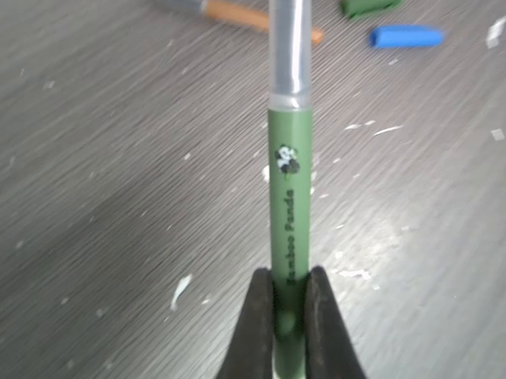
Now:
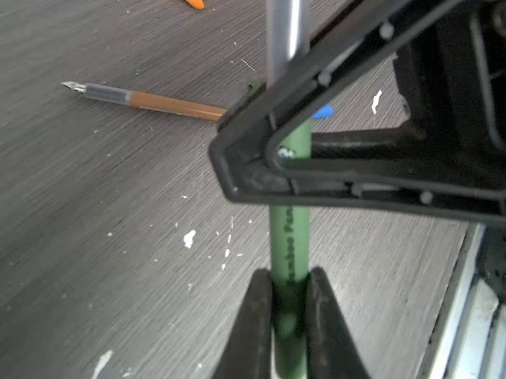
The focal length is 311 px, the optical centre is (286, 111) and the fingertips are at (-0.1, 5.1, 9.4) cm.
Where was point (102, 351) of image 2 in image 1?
[182, 275]
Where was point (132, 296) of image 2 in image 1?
[210, 224]
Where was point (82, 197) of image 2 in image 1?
[158, 113]
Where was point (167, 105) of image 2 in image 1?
[246, 19]
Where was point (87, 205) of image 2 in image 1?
[164, 123]
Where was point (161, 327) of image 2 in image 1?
[240, 260]
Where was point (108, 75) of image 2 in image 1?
out of view
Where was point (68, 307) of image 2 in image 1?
[148, 226]
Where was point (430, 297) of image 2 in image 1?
out of view
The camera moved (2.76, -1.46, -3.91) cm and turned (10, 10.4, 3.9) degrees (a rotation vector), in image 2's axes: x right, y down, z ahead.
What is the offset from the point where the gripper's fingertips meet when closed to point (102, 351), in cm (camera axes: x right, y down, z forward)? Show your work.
Match in image 1: (182, 275)
Lens distortion: small, but non-square pixels can throw off triangulation
Depth by eye: about 17.5 cm
Right of the camera: about -10.4 cm
Down from the camera: about 12.7 cm
Offset = (right, down, depth) - fingertips = (-10.4, 12.7, 17.5) - (-0.1, 5.1, 9.4) = (-10.3, 7.6, 8.1) cm
Between the fingers? no
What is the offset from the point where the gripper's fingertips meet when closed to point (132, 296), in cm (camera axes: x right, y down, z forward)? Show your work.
Match in image 1: (210, 224)
Lens distortion: small
Without the rotation = (210, 224) rotated by (-10, -10.4, -3.9) degrees = (148, 309)
Parallax in x = 148 - 132 = 16 px
Pixels from centre = 148 - 286 = -138 px
Depth = (focal length * move right - pixels from centre * move ahead) / parallax = (311 * 2.76 - (-138) * (-3.91)) / 16 = (858.36 - 539.58) / 16 = 318.78 / 16 = 19.9 cm
Right of the camera: about -10.0 cm
Down from the camera: about 11.2 cm
Offset = (right, down, depth) - fingertips = (-10.0, 11.2, 19.9) - (-0.1, 5.1, 9.4) = (-9.9, 6.1, 10.5) cm
Between the fingers? no
